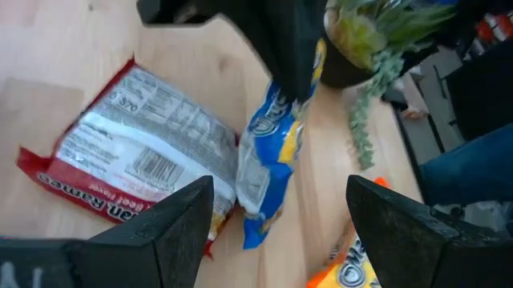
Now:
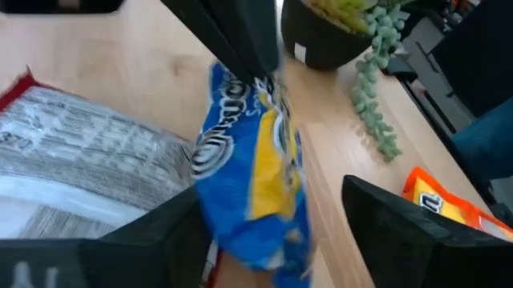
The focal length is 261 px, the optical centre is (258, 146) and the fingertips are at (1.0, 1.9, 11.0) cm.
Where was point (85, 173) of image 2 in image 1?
[169, 134]
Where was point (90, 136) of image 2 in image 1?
[170, 110]
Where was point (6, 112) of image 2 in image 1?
[121, 84]
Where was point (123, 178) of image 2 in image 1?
[190, 142]
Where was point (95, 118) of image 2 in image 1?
[173, 99]
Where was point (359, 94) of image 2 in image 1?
[354, 114]
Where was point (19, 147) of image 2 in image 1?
[131, 110]
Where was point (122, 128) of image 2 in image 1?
[189, 108]
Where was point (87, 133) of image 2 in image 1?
[168, 108]
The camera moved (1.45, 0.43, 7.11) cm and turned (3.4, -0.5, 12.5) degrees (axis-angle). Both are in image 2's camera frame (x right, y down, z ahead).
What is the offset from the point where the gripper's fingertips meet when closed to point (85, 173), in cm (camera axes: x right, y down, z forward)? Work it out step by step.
In image 1: (169, 134)
Lens distortion: small
Without the rotation = (169, 134) rotated by (-3.4, 0.5, -12.5) degrees = (173, 169)
Shift in x = 173 - 85 = 88 px
Pixels from centre = 173 - 258 = -85 px
Depth = (focal length · move right - pixels from centre · move ahead) / shift = (261 · 1.45 - (-85) · 7.11) / 88 = (378.45 - (-604.35)) / 88 = 982.8 / 88 = 11.2 cm
Right of the camera = (x - centre x) · depth / focal length = (85 - 258) · 11.2 / 261 = -7.4 cm
Down from the camera = (y - centre y) · depth / focal length = (173 - 146) · 11.2 / 261 = 1.2 cm
From the fingertips = (right, down, depth) - fingertips = (-7.4, 1.2, 11.2) - (1.0, 1.9, 11.0) = (-8.4, -0.7, 0.2) cm
Would the fingertips close on that exact spot? no
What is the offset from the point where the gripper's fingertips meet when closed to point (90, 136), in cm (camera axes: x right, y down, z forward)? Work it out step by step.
In image 1: (170, 110)
Lens distortion: small
Without the rotation = (170, 110) rotated by (-3.4, 0.5, -12.5) degrees = (169, 145)
Shift in x = 169 - 90 = 79 px
Pixels from centre = 169 - 258 = -89 px
Depth = (focal length · move right - pixels from centre · move ahead) / shift = (261 · 1.45 - (-89) · 7.11) / 79 = (378.45 - (-632.79)) / 79 = 1011.24 / 79 = 12.8 cm
Right of the camera ≈ -8.4 cm
Down from the camera ≈ -0.5 cm
From the fingertips = (right, down, depth) - fingertips = (-8.4, -0.5, 12.8) - (1.0, 1.9, 11.0) = (-9.4, -2.4, 1.8) cm
Would the fingertips close on that exact spot? no
